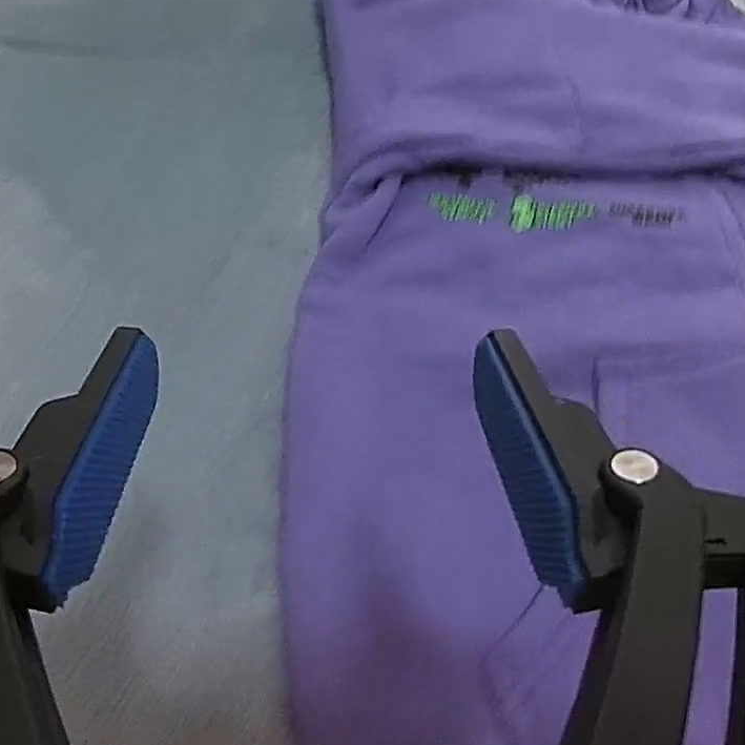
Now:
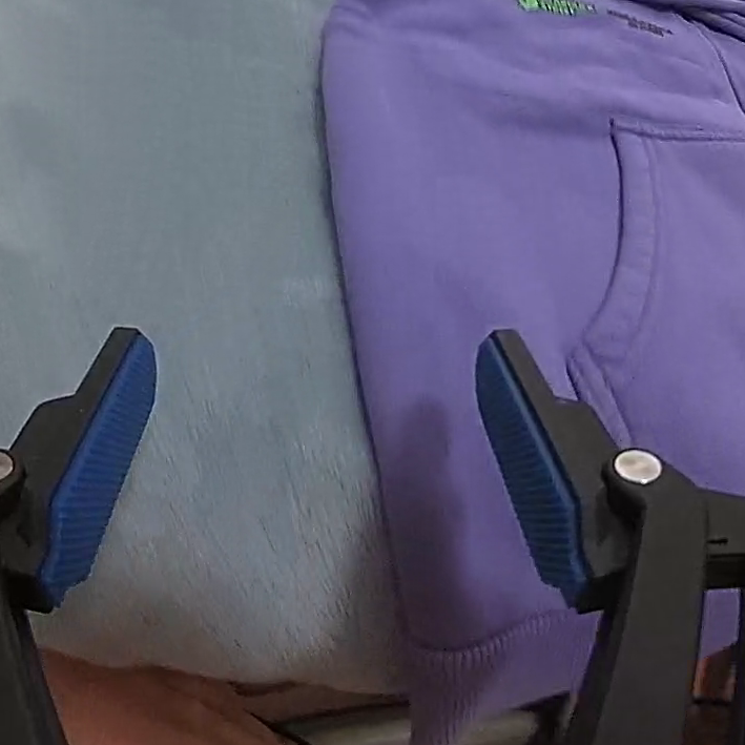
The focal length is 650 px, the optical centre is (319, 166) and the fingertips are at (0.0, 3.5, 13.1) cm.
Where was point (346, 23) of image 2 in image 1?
[319, 299]
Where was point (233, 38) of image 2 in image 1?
[213, 320]
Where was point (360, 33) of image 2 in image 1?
[334, 309]
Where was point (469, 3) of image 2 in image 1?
[455, 239]
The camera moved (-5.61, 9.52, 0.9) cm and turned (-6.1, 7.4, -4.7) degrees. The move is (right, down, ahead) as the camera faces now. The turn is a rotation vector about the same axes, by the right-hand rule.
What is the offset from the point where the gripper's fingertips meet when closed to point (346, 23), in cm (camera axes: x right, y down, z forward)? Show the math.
In image 1: (319, 299)
Lens distortion: small
Corrected for the turn = (319, 299) rotated by (6.1, -7.4, 4.7) degrees = (227, 225)
Shift in y = 225 - 23 = 202 px
Pixels from centre = 225 - 166 = 59 px
Depth = (focal length · move down - pixels from centre · move ahead) / shift = (650 · 9.52 - 59 · 0.9) / 202 = (6188 - 53.1) / 202 = 6134.9 / 202 = 30.4 cm
Right of the camera = (x - centre x) · depth / focal length = (346 - 319) · 30.4 / 650 = 1.3 cm
Down from the camera = (y - centre y) · depth / focal length = (23 - 166) · 30.4 / 650 = -6.7 cm
Offset = (right, down, depth) - fingertips = (1.3, -6.7, 30.4) - (0.0, 3.5, 13.1) = (1.3, -10.2, 17.3) cm
Between the fingers? no
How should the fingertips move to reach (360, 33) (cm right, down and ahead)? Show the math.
In image 1: (334, 309)
Lens distortion: small
Corrected for the turn = (334, 309) rotated by (6.1, -7.4, 4.7) degrees = (241, 236)
Shift in y = 236 - 33 = 203 px
Pixels from centre = 236 - 166 = 70 px
Depth = (focal length · move down - pixels from centre · move ahead) / shift = (650 · 9.52 - 70 · 0.9) / 203 = (6188 - 63) / 203 = 6125 / 203 = 30.2 cm
Right of the camera ≈ 2.0 cm
Down from the camera ≈ -6.3 cm
Offset = (right, down, depth) - fingertips = (2.0, -6.3, 30.2) - (0.0, 3.5, 13.1) = (2.0, -9.8, 17.1) cm
Between the fingers? no
